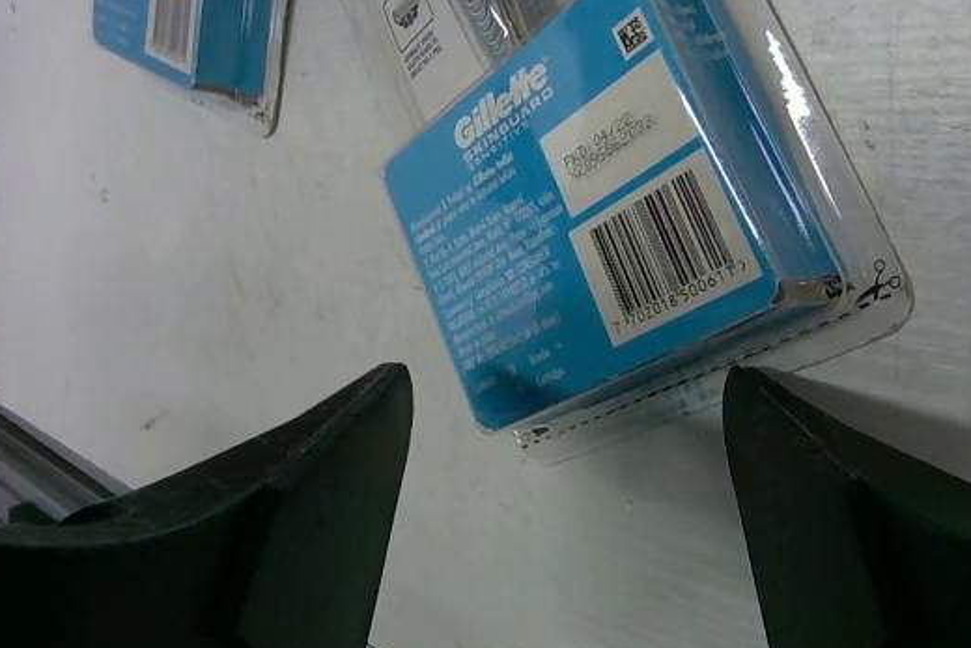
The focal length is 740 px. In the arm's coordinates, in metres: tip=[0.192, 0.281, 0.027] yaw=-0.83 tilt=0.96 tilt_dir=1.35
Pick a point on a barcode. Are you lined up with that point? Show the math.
Barcode: at (172, 6)
Spot straight below the gripper: (555, 372)
Gap right in the image ≈ -0.163 m
Gap up in the image ≈ 0.095 m
Image right, in the arm's axes = (cos(yaw), sin(yaw)) = (cos(-0.83), sin(-0.83)) = (0.675, -0.738)
Image up, in the arm's axes = (-sin(yaw), cos(yaw)) = (0.738, 0.675)
Move = gap right · image right + gap up · image up = -0.163 · (0.675, -0.738) + 0.095 · (0.738, 0.675) = (-0.040, 0.184) m
Goal = tip + move = (0.192, 0.281) + (-0.040, 0.184) = (0.152, 0.465) m
Length of the move = √((-0.040)² + 0.184²) = 0.188 m
Lined up (within 0.02 m)? 0.188 ≥ 0.02, so no
